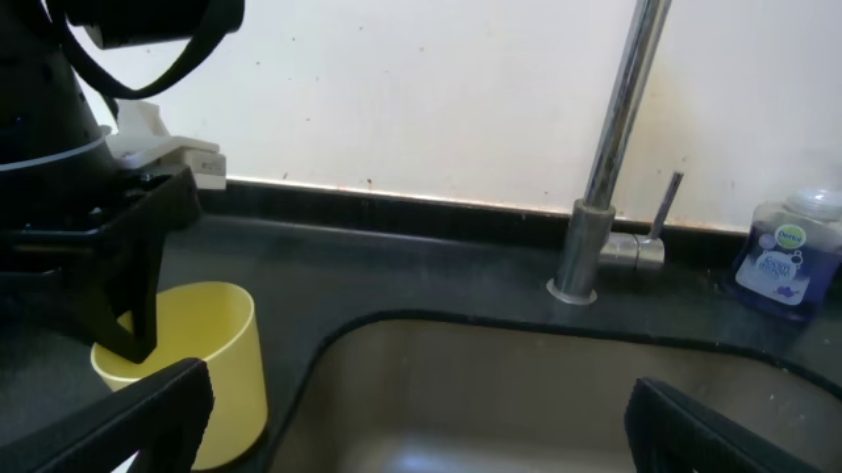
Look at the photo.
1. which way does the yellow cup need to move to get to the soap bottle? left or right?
right
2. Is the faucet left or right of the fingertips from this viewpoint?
right
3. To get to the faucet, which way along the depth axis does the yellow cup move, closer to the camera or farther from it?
farther
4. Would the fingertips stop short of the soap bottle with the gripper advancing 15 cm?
yes
